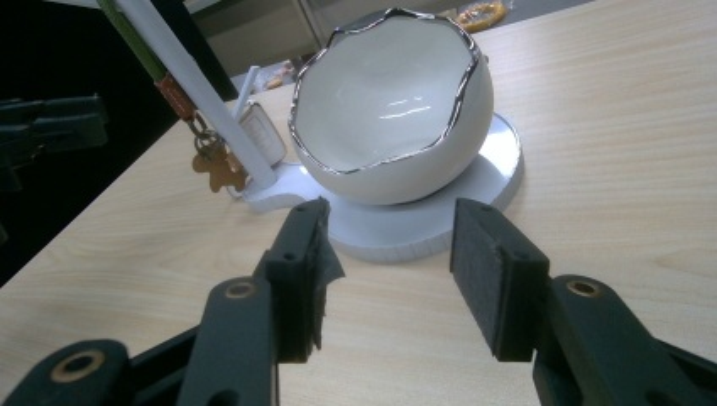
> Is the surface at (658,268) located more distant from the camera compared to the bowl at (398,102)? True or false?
False
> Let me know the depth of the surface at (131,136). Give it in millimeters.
1114mm
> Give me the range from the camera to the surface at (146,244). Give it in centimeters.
39.3cm
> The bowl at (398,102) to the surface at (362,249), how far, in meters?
0.117m
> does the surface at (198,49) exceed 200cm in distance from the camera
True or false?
False
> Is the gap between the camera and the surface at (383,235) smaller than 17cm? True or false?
False
